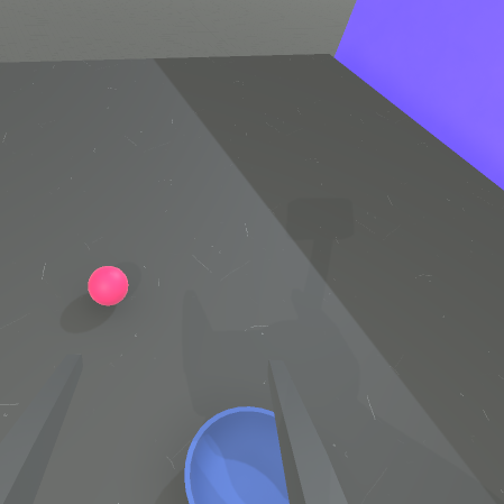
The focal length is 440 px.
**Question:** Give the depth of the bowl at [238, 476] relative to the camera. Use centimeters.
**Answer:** 26.6

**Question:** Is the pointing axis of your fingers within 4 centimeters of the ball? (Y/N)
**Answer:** N

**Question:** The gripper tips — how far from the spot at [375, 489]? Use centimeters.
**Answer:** 19.4

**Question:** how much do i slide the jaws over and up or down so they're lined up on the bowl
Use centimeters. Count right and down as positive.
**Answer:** 3.4, 12.1

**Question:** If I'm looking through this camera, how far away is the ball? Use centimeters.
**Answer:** 31.7

